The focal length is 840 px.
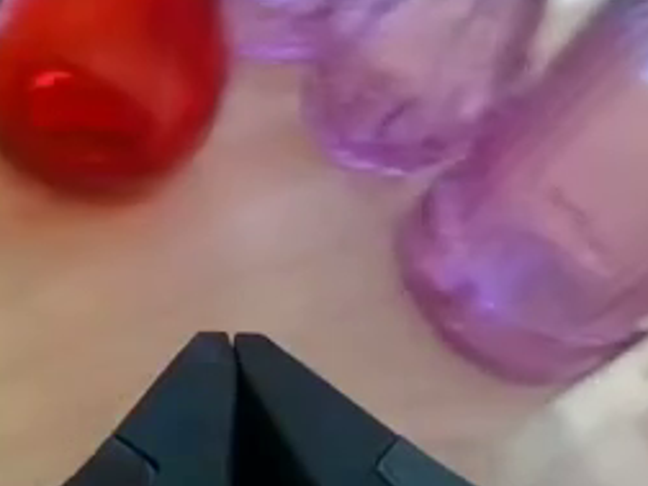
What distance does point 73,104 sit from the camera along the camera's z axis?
17.8cm

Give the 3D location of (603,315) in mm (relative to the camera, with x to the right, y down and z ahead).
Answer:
(66, 17, 220)

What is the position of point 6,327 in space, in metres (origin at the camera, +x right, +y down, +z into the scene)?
(-0.071, 0.019, 0.177)

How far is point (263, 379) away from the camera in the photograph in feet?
0.293

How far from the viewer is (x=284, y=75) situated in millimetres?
267

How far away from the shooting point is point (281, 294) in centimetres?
21.7

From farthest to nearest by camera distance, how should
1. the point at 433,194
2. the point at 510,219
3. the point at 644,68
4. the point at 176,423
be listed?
the point at 433,194 > the point at 510,219 > the point at 644,68 > the point at 176,423

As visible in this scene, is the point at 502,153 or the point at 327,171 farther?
the point at 327,171

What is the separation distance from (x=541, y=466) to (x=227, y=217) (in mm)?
134

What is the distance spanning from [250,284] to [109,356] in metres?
0.045

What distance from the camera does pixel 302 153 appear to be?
0.252 metres

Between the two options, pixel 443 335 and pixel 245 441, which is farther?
pixel 443 335

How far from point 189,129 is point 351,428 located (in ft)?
0.434

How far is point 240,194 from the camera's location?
0.759ft

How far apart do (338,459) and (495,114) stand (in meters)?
0.169

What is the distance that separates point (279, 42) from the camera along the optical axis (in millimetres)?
256

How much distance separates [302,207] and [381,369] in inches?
2.01

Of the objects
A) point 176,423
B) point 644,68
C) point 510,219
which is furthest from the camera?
point 510,219

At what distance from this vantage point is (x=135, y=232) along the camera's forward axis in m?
0.208

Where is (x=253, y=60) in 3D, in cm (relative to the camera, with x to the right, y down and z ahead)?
(-2.3, -5.8, 26.3)

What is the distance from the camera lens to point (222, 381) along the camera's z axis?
87mm

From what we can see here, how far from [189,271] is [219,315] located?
0.045 ft

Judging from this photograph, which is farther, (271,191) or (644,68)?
(271,191)
